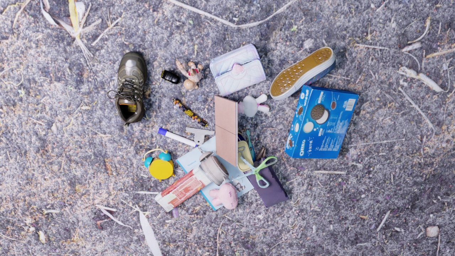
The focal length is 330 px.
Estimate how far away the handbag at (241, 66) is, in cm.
104.2
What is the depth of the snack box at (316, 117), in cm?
107.3
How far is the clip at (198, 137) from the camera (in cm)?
112.5
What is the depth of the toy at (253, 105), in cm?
109.5
